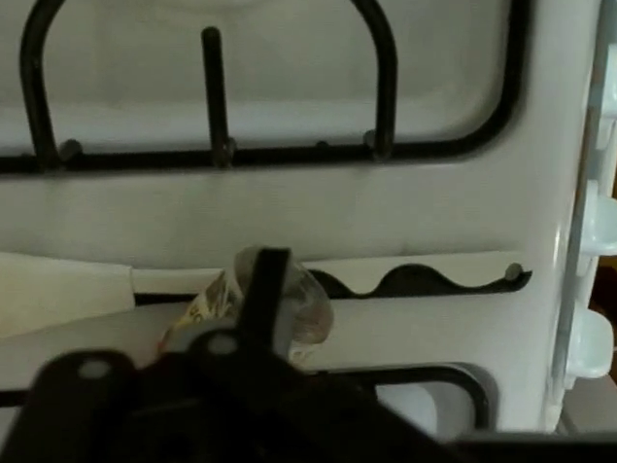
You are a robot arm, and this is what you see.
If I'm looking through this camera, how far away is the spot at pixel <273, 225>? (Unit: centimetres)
30.1 cm
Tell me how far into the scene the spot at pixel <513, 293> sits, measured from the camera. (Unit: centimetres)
31.9 cm
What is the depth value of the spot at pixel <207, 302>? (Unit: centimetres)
27.4 cm
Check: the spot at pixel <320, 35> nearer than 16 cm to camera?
no
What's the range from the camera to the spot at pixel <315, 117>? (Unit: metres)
0.292 m
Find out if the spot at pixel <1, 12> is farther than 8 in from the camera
yes
